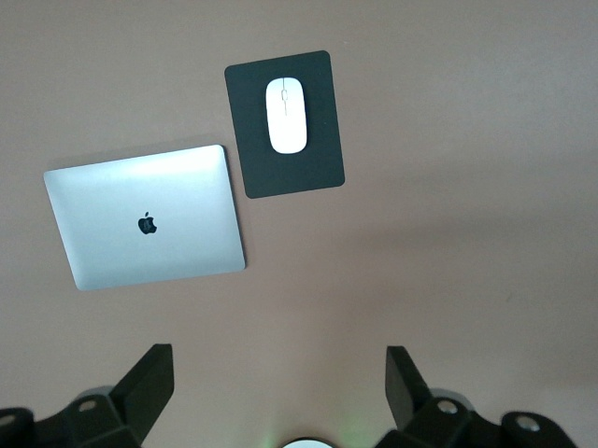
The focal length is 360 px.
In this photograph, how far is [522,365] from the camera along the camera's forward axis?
66.0cm

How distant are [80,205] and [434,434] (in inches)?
25.72

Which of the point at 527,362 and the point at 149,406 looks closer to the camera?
the point at 149,406

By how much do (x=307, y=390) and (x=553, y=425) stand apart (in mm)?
637

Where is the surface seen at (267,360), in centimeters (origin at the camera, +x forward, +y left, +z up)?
(66.5, 6.3, -24.5)

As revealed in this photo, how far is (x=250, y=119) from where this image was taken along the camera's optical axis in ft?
1.871

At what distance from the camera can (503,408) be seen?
2.234 feet

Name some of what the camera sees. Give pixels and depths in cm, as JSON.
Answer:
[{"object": "laptop", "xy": [149, 219], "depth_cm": 60.0}]

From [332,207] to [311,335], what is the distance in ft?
0.774

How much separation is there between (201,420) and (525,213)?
2.296ft

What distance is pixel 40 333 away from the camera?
2.165 feet

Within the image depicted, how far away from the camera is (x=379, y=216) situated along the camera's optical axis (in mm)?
602

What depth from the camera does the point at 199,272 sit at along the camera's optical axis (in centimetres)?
62.1

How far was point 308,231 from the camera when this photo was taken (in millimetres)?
610

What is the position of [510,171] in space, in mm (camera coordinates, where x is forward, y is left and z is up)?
(583, -338, 92)

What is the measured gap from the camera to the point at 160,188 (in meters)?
0.588

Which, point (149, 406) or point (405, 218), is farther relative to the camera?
point (405, 218)

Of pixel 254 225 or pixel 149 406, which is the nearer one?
pixel 149 406
